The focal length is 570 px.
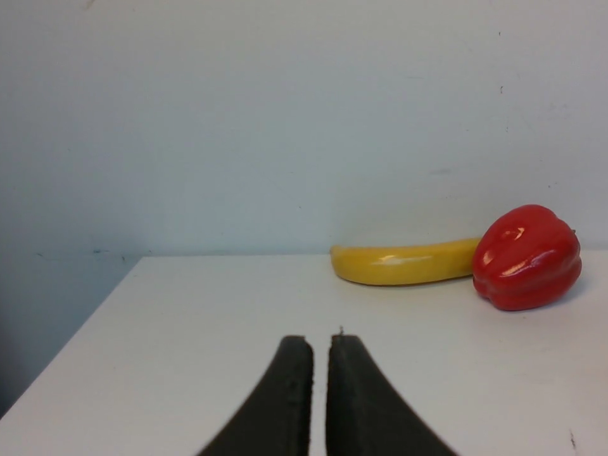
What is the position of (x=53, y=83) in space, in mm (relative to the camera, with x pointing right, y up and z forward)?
(-243, 140, 563)

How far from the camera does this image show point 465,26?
49.2 cm

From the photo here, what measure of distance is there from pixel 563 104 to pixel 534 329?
0.673 feet

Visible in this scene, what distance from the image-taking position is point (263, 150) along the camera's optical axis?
565 mm

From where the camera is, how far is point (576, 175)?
1.758 ft

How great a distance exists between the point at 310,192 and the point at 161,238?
176 mm

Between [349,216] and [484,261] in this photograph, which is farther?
[349,216]

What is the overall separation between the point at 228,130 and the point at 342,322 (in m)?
0.22

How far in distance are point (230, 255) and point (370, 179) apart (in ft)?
0.56

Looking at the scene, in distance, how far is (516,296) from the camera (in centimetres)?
46.0

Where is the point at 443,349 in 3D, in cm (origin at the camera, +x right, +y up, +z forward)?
(10.7, -9.3, 43.7)

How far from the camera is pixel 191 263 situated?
0.60 meters

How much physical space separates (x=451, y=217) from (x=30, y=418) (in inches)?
15.91

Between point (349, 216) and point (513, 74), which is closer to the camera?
point (513, 74)

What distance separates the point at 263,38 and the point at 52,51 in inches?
8.04

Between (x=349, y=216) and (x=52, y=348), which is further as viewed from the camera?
(x=52, y=348)

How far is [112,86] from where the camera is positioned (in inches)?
21.85

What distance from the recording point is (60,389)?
434 mm

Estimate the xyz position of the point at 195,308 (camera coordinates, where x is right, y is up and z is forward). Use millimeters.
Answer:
(-99, -74, 523)

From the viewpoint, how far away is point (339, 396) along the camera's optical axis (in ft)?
0.30

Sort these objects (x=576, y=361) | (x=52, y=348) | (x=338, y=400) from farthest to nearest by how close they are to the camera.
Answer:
1. (x=52, y=348)
2. (x=576, y=361)
3. (x=338, y=400)

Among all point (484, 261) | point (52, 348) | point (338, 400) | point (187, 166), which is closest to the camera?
point (338, 400)

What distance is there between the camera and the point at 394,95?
524 millimetres
